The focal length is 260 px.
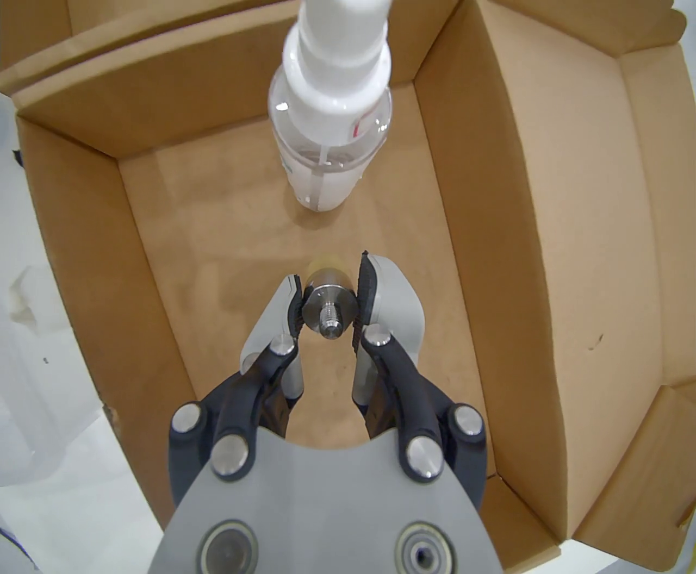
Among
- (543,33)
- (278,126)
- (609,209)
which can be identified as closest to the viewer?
(278,126)

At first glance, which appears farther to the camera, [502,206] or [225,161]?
[225,161]

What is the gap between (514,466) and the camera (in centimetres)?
18.3

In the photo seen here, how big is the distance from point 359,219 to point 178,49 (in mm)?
125

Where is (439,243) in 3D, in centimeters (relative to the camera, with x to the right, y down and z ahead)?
(7.0, -2.3, 18.6)

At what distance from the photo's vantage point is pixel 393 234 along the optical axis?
0.598 ft

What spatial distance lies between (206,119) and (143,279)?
105 mm

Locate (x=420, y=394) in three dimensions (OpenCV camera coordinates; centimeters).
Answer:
(2.2, 3.3, 7.1)

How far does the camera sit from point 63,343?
0.348 feet

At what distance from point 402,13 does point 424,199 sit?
0.101 metres

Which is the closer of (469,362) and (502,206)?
(502,206)

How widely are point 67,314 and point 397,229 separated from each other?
0.600ft

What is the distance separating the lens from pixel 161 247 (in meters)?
0.168

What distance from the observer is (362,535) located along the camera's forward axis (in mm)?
46

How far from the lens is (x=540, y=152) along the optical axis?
12.2 centimetres

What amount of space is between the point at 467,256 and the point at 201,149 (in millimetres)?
190

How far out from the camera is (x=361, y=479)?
5.3 centimetres

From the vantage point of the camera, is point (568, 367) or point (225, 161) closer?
point (568, 367)

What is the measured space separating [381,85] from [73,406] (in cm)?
27.9

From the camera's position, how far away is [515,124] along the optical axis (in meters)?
0.115

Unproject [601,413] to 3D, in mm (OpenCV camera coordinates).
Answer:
(167, 88, 152)

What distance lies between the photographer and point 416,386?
7.3cm

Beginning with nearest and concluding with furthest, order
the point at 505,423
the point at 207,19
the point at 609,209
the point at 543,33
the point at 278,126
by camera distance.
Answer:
the point at 278,126 → the point at 207,19 → the point at 543,33 → the point at 609,209 → the point at 505,423
